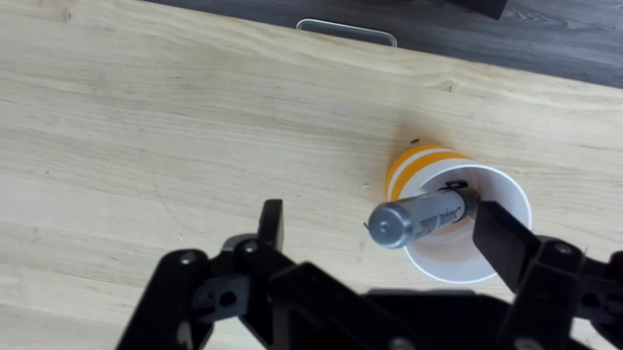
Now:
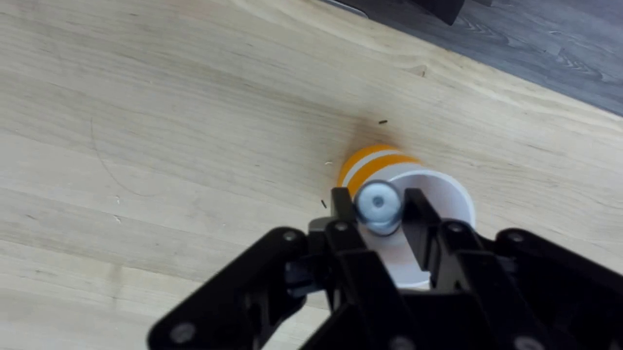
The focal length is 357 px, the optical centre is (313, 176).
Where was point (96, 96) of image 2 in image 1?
[154, 150]
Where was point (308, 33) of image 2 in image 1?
[331, 68]
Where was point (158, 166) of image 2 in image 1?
[211, 205]
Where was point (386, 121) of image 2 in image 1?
[418, 140]
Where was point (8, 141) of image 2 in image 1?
[91, 197]
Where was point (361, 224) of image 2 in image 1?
moved
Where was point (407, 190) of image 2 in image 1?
moved
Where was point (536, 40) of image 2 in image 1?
[600, 17]
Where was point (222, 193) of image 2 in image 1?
hidden
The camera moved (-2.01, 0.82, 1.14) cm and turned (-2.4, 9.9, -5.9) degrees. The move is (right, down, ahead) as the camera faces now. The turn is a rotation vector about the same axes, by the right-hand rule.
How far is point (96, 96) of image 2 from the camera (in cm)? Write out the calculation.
In image 1: (154, 150)
Lens distortion: small
Corrected for the turn = (154, 150) rotated by (2.4, -9.9, 5.9) degrees = (77, 110)
Parallax in x = 77 - 96 = -19 px
Pixels from centre = 77 - 313 = -236 px
Depth = (focal length * move right - pixels from centre * move ahead) / parallax = (357 * (-2.01) - (-236) * 1.14) / (-19) = (-717.57 - (-269.04)) / (-19) = -448.53 / (-19) = 23.6 cm
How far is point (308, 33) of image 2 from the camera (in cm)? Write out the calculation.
In image 1: (331, 68)
Lens distortion: small
Corrected for the turn = (331, 68) rotated by (2.4, -9.9, 5.9) degrees = (281, 50)
Parallax in x = 281 - 308 = -27 px
Pixels from centre = 281 - 313 = -32 px
Depth = (focal length * move right - pixels from centre * move ahead) / parallax = (357 * (-2.01) - (-32) * 1.14) / (-27) = (-717.57 - (-36.48)) / (-27) = -681.09 / (-27) = 25.2 cm
